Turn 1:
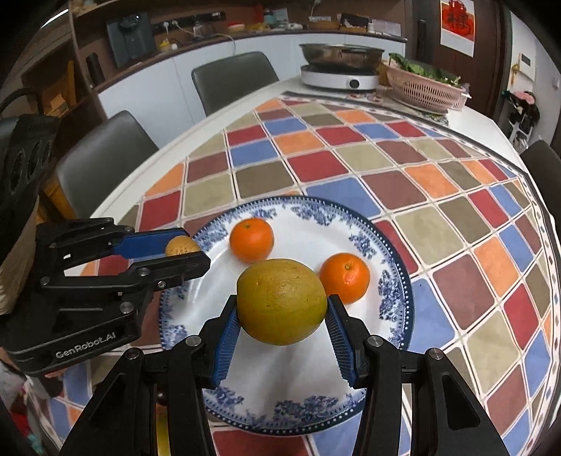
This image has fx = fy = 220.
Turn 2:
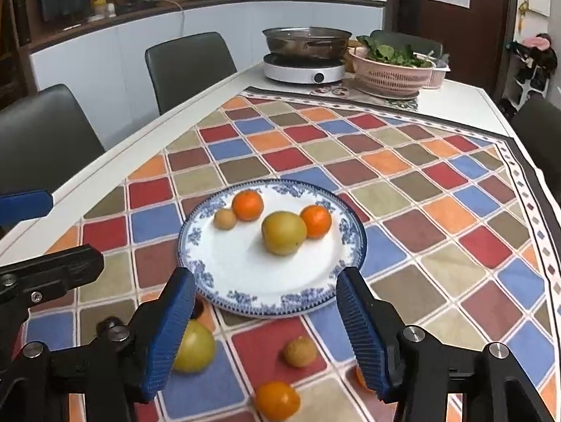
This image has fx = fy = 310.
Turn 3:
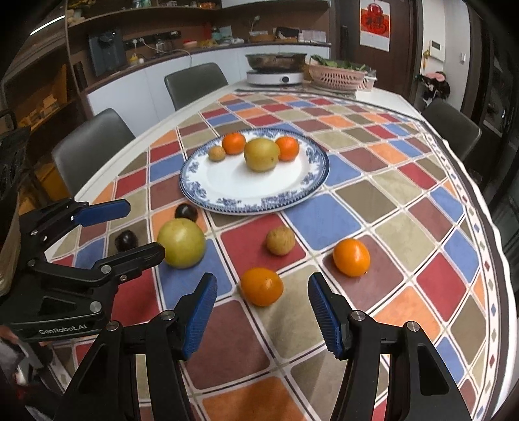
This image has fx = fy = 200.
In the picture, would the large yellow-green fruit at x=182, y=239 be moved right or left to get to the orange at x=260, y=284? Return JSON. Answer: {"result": "right"}
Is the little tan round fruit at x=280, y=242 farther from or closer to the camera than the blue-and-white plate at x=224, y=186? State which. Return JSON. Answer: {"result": "closer"}
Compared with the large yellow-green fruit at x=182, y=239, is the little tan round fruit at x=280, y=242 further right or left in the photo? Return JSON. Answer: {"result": "right"}
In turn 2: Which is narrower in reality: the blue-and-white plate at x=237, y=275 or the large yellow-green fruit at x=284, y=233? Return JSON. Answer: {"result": "large yellow-green fruit"}
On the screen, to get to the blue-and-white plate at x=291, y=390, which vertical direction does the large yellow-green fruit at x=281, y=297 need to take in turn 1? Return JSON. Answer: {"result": "down"}
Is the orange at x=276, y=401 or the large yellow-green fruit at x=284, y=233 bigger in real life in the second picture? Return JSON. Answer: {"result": "large yellow-green fruit"}
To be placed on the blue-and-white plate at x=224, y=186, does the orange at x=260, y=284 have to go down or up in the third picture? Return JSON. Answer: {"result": "up"}
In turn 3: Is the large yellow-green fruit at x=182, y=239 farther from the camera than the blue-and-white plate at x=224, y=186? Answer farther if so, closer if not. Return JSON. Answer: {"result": "closer"}
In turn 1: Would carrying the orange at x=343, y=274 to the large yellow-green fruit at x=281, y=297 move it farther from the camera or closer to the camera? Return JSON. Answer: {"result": "closer"}
